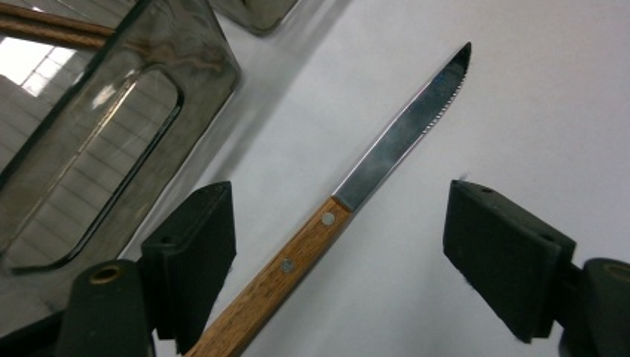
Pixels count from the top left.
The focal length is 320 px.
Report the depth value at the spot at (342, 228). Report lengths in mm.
154 mm

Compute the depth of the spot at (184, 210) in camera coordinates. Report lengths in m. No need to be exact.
0.08 m

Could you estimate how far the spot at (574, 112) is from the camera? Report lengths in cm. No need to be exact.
16 cm

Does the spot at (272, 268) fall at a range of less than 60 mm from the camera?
no

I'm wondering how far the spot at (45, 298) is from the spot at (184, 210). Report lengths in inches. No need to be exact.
4 in

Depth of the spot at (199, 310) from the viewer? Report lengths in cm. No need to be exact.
8 cm

